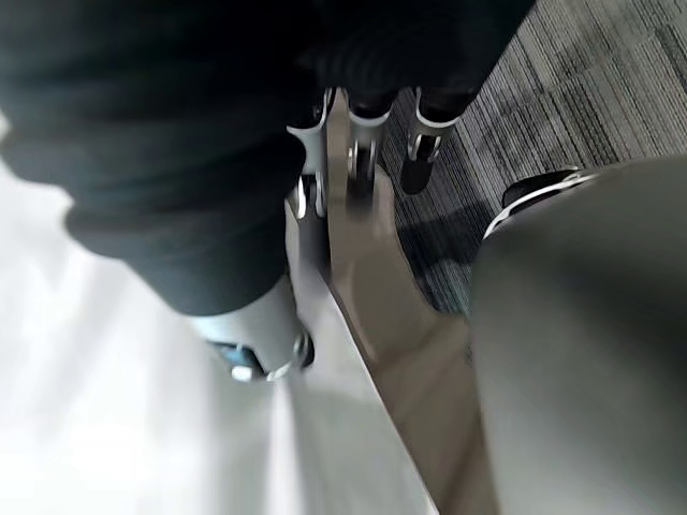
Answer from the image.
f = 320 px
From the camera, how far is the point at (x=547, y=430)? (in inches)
About 4.6 in from the camera.
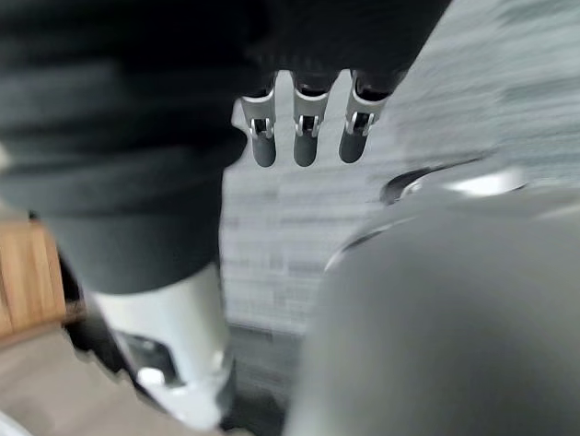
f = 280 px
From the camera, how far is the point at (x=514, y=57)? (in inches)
About 20.0 in from the camera.
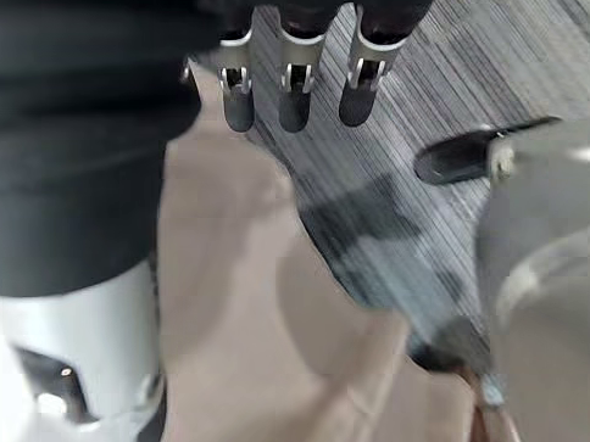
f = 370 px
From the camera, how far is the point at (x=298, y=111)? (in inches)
About 7.6 in from the camera.
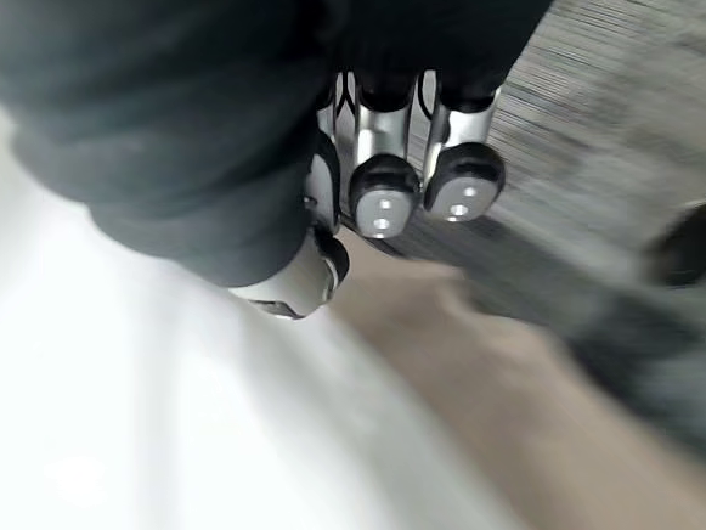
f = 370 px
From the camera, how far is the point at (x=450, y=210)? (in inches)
About 4.9 in from the camera.
